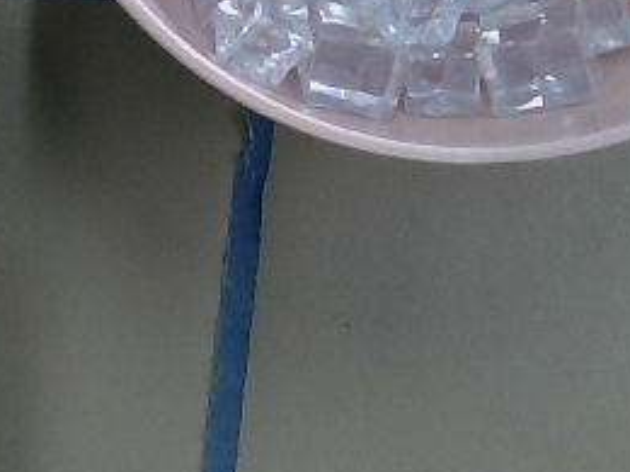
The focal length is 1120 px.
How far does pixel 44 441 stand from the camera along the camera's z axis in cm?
33.0

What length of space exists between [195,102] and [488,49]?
0.092 m

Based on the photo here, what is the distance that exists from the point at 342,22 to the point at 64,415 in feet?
0.473

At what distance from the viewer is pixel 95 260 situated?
0.330 meters

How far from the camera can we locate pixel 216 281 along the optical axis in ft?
1.101

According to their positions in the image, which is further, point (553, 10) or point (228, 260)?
point (228, 260)

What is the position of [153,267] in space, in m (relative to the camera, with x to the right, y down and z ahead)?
(-0.048, 0.009, 0.333)

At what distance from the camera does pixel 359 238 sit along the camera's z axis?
341 mm

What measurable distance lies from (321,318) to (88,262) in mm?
72

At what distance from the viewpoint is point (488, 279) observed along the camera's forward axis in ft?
1.138

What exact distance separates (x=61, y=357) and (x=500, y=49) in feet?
0.503

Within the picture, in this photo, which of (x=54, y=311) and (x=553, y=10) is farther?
(x=54, y=311)

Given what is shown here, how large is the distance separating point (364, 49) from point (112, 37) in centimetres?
8.8

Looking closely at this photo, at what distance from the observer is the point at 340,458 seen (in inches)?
13.49

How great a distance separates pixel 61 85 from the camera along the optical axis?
0.327 metres

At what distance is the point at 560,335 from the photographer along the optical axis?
1.150 feet

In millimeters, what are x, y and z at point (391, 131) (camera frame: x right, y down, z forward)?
(17, -23, 255)

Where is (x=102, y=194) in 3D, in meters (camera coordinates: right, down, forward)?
(-0.063, -0.012, 0.330)

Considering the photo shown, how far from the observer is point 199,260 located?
33.4cm

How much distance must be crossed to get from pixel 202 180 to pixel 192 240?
0.060ft

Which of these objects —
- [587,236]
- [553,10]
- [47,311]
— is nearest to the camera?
[553,10]

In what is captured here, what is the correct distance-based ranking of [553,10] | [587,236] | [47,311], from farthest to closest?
[587,236], [47,311], [553,10]

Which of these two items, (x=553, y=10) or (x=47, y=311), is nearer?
(x=553, y=10)
